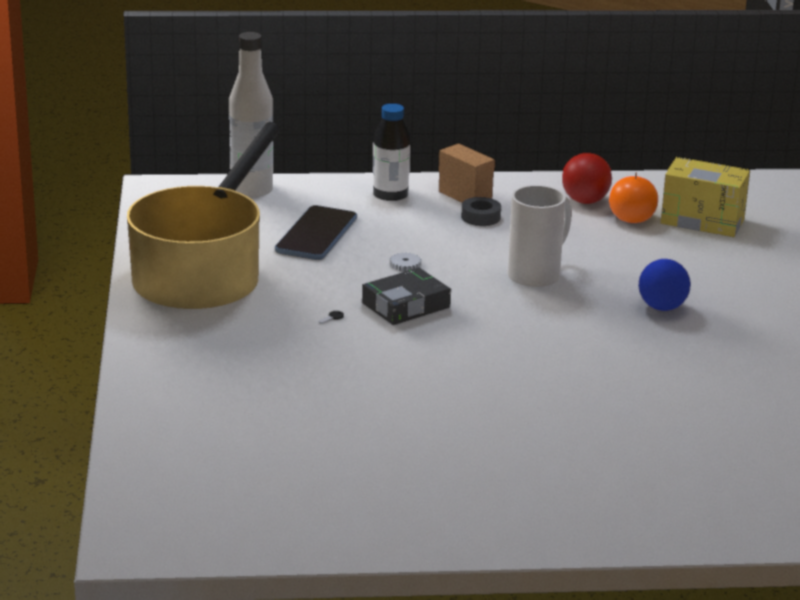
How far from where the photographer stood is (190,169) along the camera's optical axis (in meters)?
3.171

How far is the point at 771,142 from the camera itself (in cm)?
322.6

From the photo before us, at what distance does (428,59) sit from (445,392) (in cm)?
94.2

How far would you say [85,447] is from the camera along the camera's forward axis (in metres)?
3.540

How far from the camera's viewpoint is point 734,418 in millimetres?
2272

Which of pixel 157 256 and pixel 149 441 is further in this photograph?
pixel 157 256

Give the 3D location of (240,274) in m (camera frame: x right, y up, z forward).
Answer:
(-0.203, 0.032, 2.484)

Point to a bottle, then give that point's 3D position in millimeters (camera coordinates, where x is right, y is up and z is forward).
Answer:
[251,116], at (-206, 255, 2715)

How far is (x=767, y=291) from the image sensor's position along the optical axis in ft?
8.384

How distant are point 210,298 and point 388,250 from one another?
0.284 metres

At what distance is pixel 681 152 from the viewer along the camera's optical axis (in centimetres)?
322.2

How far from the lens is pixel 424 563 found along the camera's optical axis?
2.006 meters

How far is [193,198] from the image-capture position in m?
2.582

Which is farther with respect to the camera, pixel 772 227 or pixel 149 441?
pixel 772 227

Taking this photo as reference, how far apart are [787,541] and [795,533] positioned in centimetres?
1.9

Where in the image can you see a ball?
(664, 284)

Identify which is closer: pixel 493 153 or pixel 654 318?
pixel 654 318

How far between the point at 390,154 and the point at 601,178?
0.298 metres

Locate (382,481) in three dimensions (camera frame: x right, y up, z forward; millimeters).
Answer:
(-19, -199, 2138)
